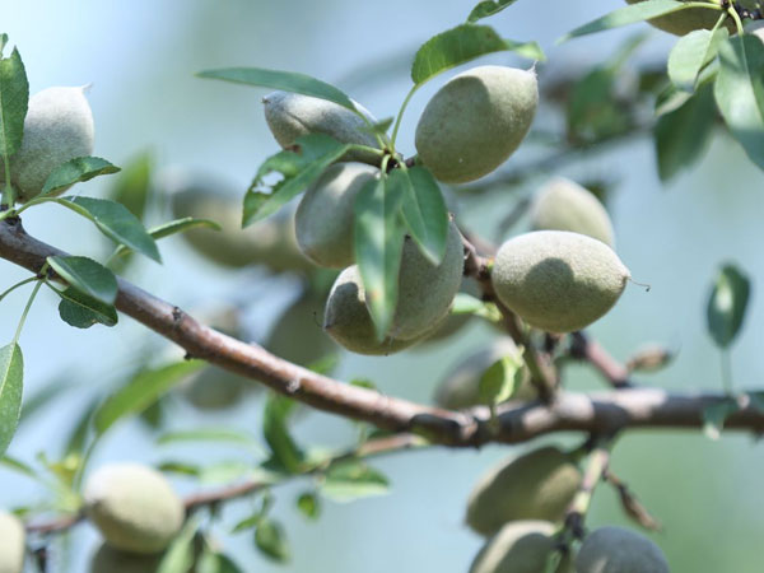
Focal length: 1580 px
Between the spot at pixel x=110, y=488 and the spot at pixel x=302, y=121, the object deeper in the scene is the spot at pixel x=110, y=488.
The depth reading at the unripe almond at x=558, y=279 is 42cm.
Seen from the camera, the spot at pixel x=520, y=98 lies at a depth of 41cm.
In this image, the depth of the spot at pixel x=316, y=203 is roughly 40cm.
